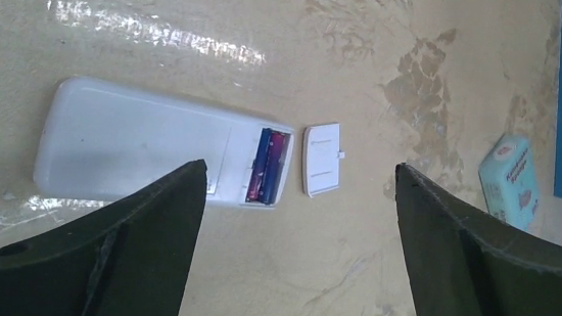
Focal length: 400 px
(1) Is the gripper's horizontal pixel coordinate smaller or larger than the remote control's, when x is measured from the right edge of the camera image?
Solution: smaller
(2) In the camera's view, would moving the gripper a little to the right bring it sideways nearer to the remote control?
Solution: no
